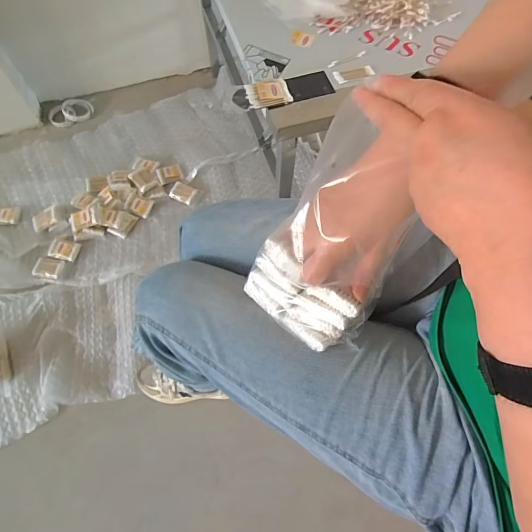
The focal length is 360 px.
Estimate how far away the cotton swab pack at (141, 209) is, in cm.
107.4
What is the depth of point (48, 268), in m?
0.99
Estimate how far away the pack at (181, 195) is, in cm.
110.4
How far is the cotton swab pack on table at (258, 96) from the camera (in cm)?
63.9
